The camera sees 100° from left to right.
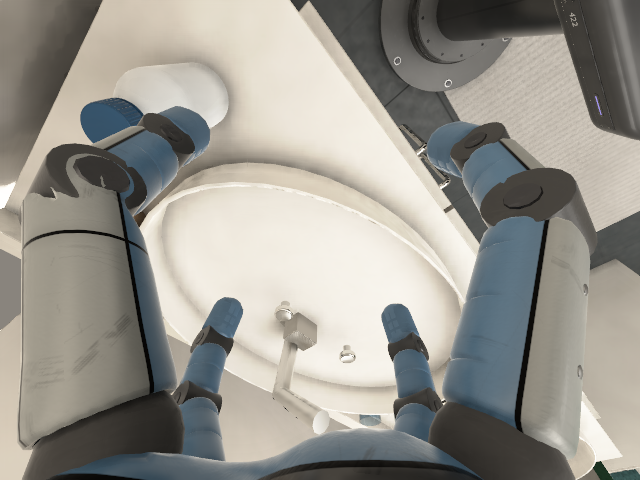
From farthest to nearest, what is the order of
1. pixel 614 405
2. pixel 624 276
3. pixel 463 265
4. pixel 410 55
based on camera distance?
pixel 624 276, pixel 614 405, pixel 410 55, pixel 463 265

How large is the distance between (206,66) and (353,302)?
0.45m

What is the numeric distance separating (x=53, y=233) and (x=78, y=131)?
0.45 meters

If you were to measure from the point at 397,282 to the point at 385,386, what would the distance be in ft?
1.20

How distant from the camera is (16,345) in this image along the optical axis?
54.0 cm

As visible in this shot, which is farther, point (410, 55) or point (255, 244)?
point (410, 55)

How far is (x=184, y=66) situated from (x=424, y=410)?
0.35 metres

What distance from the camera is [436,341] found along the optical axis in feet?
2.01

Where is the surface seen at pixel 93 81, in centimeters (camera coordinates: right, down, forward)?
(-27.8, -19.4, 33.1)

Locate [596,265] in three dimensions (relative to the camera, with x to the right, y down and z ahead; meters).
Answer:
(1.623, 0.150, 1.585)

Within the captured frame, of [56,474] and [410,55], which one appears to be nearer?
[56,474]

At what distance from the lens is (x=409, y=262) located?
0.48 m

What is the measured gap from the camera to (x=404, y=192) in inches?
16.19

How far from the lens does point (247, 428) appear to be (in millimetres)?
800

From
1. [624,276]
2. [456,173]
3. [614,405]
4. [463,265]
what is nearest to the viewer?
[456,173]

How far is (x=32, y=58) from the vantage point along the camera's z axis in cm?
38.4

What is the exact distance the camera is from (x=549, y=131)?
3.754 ft

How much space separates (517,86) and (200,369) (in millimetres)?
1402

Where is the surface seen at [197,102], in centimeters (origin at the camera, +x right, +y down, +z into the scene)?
(-11.5, -13.0, 25.4)

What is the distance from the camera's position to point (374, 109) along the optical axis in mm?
446

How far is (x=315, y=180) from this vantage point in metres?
0.36

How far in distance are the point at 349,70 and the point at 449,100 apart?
2.855 feet

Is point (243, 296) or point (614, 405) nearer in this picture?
point (243, 296)
